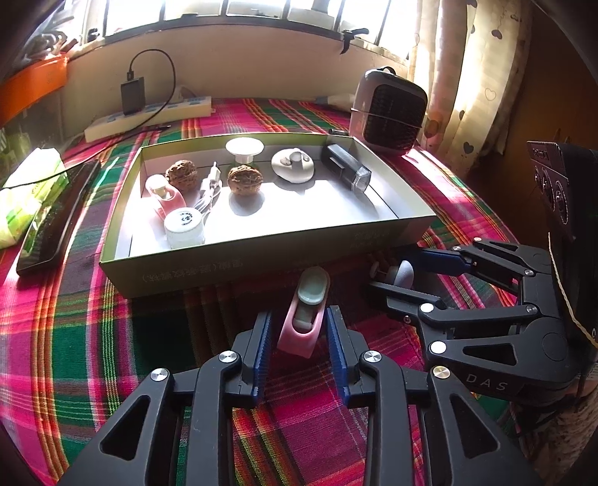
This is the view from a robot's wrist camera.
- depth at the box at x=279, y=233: 11.9 centimetres
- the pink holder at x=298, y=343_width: 1.7 centimetres
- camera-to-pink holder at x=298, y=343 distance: 10.5 centimetres
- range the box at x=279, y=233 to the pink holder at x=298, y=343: 5.6 centimetres
